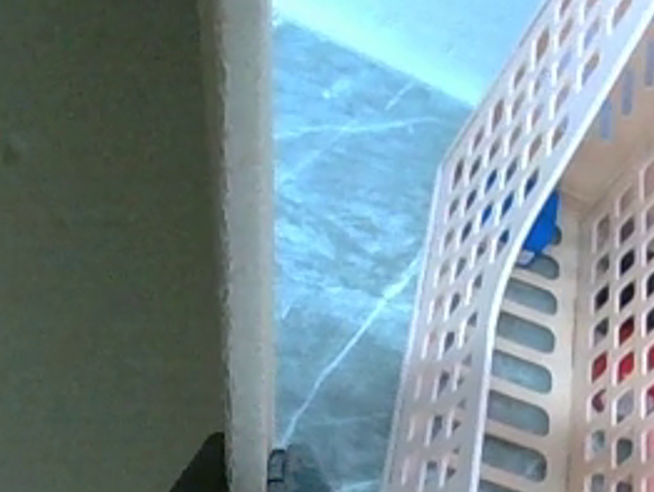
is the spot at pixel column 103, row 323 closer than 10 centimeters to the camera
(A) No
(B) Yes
(A) No
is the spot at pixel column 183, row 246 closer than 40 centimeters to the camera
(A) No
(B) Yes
(B) Yes
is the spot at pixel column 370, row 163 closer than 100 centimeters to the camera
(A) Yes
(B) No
(A) Yes
